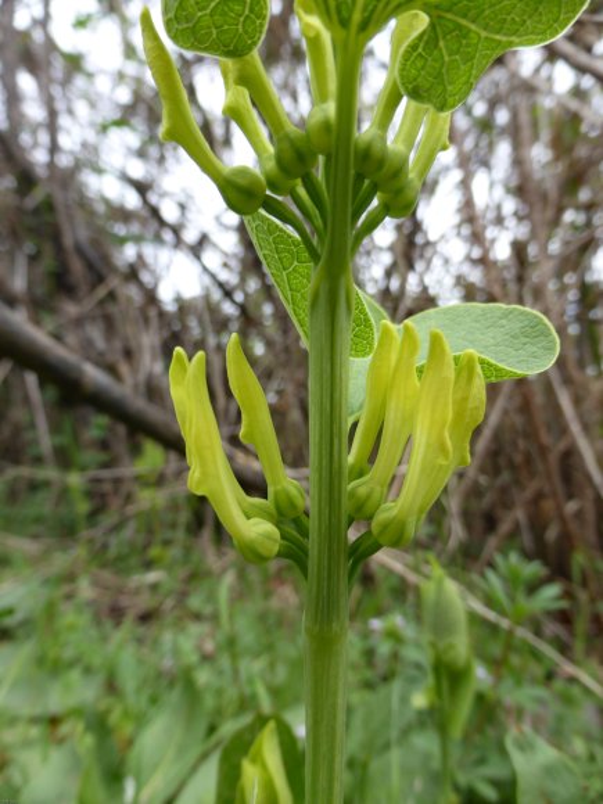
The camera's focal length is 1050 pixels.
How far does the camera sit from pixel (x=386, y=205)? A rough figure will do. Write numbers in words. Five inches.
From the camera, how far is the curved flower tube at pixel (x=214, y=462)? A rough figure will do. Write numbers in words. Five inches.
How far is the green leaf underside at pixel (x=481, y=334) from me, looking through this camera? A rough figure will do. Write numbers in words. Five inches.
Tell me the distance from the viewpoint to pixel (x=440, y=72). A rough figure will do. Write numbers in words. Four inches.
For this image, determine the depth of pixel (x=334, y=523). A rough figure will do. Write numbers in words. Five inches.
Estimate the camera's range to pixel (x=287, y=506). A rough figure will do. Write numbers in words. Five inches.
